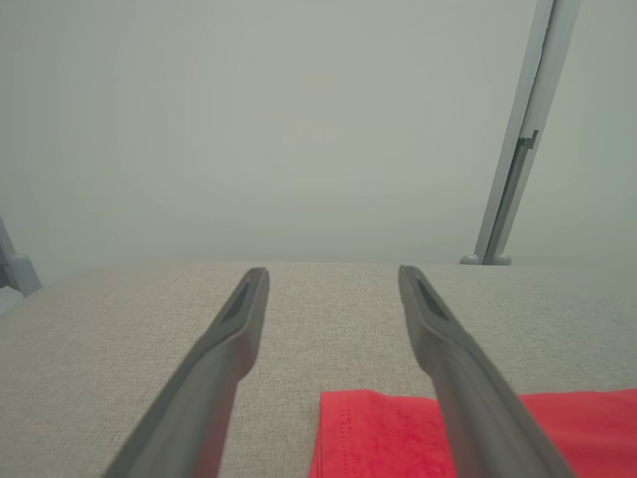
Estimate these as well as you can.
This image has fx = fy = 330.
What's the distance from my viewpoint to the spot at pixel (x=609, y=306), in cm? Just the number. 30.8
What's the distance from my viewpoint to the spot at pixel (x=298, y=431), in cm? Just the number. 19.6
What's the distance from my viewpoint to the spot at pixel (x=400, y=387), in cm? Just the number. 22.4
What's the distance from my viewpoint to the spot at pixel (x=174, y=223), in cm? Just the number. 65.9
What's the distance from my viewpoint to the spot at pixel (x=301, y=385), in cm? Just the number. 22.7
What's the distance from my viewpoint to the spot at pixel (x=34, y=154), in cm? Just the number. 60.1
